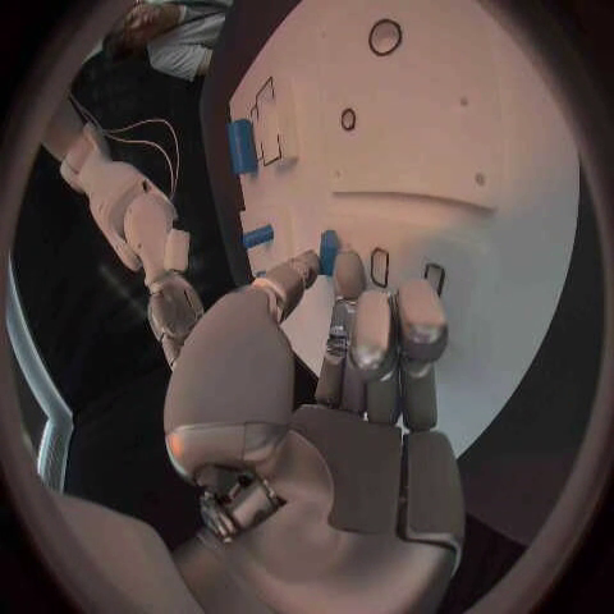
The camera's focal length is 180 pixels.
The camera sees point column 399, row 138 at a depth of 7.1 cm.
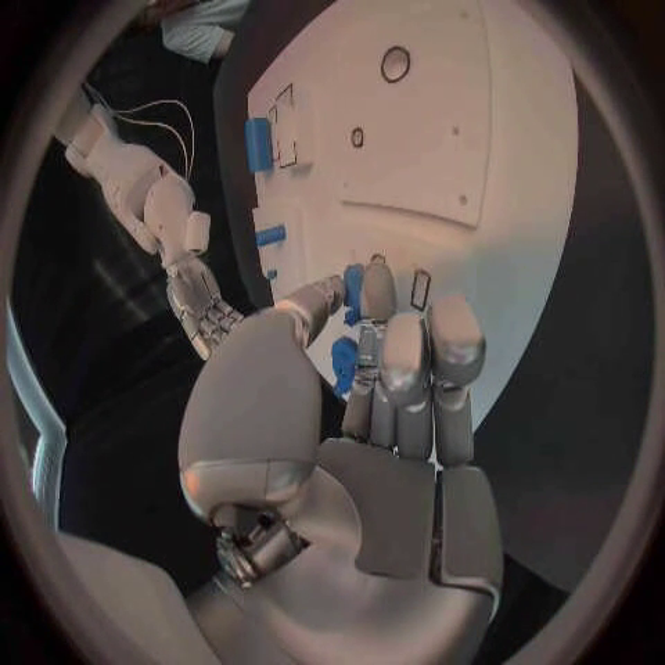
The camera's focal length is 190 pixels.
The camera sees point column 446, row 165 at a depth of 7.7 cm.
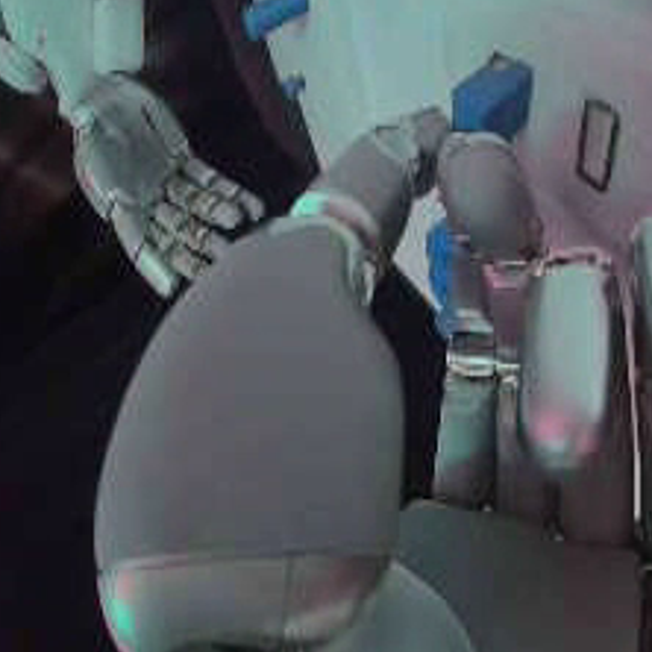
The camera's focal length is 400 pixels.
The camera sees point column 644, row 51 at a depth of 6.3 cm.
